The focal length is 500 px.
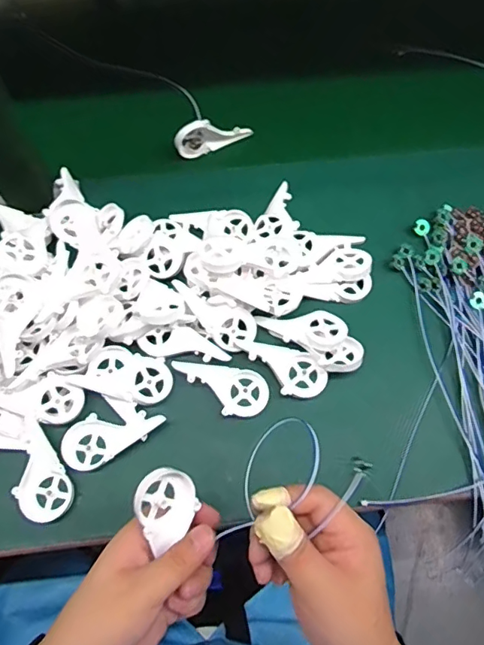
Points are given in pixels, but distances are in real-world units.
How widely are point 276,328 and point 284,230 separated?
112 mm

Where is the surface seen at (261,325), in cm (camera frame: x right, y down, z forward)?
(2.0, 0.3, 51.1)

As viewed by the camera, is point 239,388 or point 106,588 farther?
point 239,388

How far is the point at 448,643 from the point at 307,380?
942mm

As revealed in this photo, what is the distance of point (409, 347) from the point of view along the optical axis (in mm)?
517

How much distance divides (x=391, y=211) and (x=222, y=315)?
0.780ft

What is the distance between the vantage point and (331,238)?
1.814ft

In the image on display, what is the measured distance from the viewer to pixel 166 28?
1495mm

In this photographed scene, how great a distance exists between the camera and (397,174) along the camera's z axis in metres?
0.585

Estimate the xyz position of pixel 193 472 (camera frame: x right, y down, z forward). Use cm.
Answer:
(-4.5, 13.8, 46.3)

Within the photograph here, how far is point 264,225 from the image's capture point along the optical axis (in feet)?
1.782

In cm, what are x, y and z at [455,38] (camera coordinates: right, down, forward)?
(63.6, -84.5, 149.4)

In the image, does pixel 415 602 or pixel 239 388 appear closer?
pixel 239 388

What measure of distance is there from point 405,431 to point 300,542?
0.676 feet

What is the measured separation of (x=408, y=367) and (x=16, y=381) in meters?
0.380

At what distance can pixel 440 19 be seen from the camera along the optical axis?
1426 millimetres

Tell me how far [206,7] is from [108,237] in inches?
50.82

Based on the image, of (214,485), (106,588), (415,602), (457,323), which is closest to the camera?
(106,588)

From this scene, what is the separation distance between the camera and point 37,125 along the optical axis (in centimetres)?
59.3

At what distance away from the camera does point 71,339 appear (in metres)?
0.499

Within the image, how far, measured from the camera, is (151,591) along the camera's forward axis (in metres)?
0.327

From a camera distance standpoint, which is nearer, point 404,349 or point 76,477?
point 76,477

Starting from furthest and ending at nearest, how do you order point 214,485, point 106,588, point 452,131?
point 452,131
point 214,485
point 106,588
